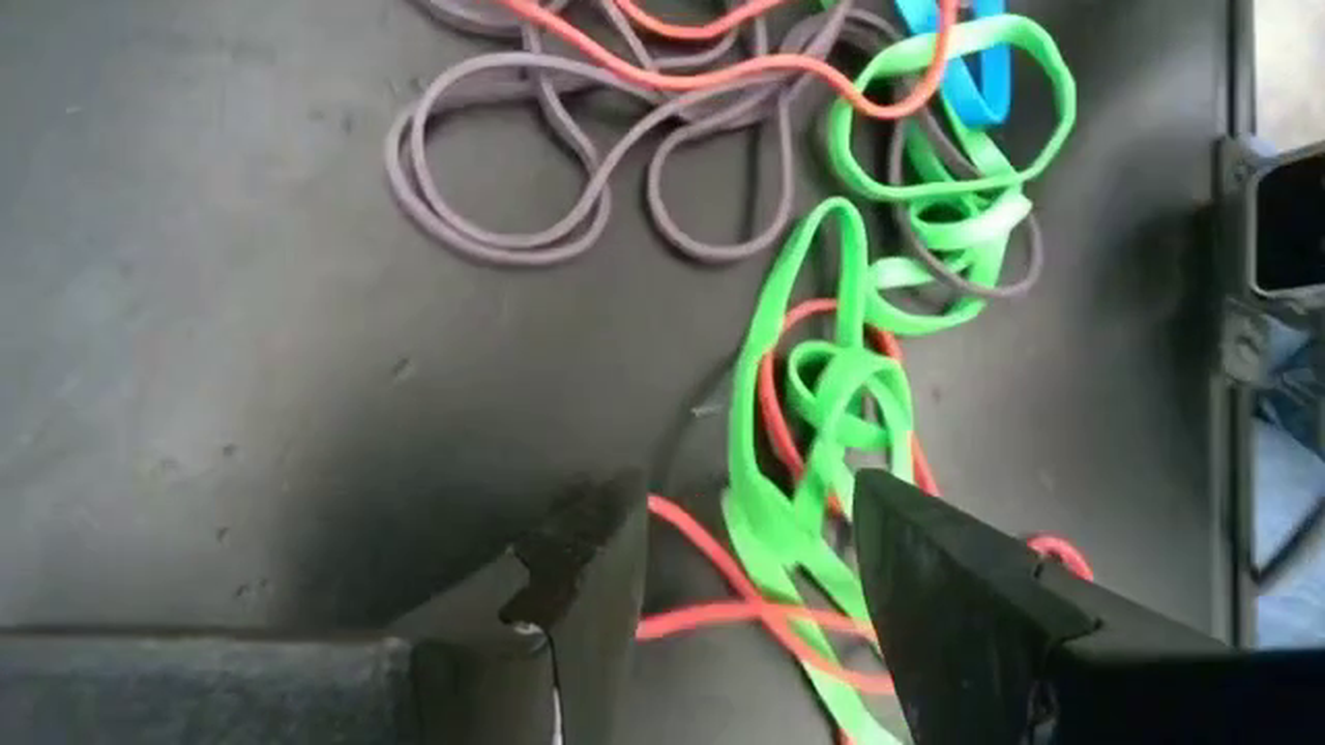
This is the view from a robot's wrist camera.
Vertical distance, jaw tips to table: 1.8 cm.
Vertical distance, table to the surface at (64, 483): 0.0 cm.
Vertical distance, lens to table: 11.5 cm.
